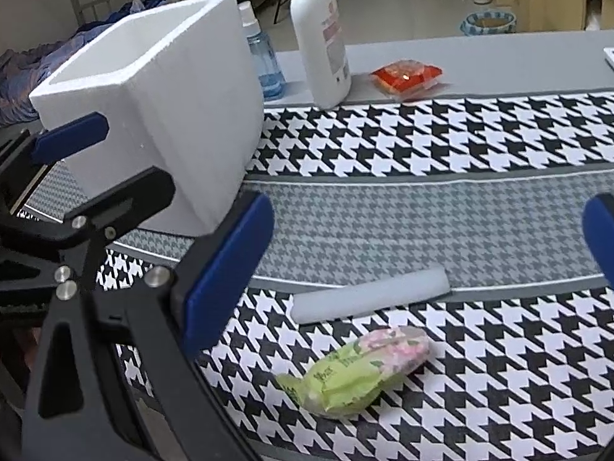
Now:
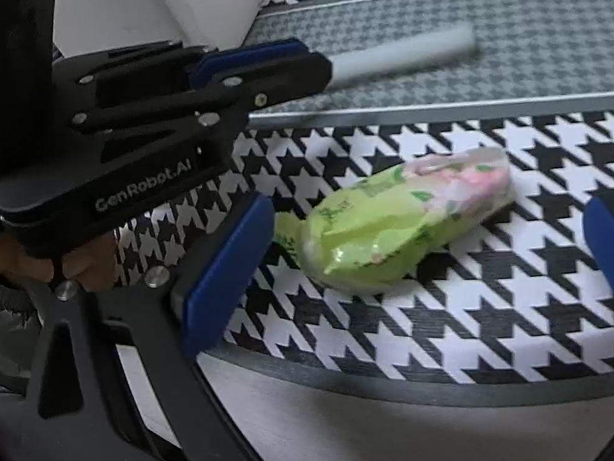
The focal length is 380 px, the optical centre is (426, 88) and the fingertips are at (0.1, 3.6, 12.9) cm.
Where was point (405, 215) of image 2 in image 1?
[369, 375]
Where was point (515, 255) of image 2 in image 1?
[425, 394]
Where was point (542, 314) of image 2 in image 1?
[440, 431]
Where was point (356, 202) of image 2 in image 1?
[336, 369]
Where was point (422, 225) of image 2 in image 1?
[379, 380]
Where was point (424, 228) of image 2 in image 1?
[381, 382]
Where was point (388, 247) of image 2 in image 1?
[361, 393]
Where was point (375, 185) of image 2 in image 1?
[346, 358]
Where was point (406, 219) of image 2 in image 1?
[369, 377]
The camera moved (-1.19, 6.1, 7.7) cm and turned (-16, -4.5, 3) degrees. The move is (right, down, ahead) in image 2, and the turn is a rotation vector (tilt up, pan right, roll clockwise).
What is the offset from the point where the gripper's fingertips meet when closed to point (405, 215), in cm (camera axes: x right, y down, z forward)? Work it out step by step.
Match in image 1: (369, 375)
Lens distortion: too large to triangulate
Depth: about 11.5 cm
Right of the camera: about -0.7 cm
Down from the camera: about 4.0 cm
Offset = (right, down, depth) - fingertips = (-0.7, 4.0, 11.5) - (0.1, 3.6, 12.9) = (-0.8, 0.4, -1.4) cm
Between the fingers? yes
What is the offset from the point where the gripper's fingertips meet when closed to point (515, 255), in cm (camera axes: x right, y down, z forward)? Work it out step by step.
Match in image 1: (425, 394)
Lens distortion: too large to triangulate
Depth: about 13.1 cm
Right of the camera: about 3.4 cm
Down from the camera: about 6.3 cm
Offset = (right, down, depth) - fingertips = (3.4, 6.3, 13.1) - (0.1, 3.6, 12.9) = (3.3, 2.7, 0.2) cm
Between the fingers? no
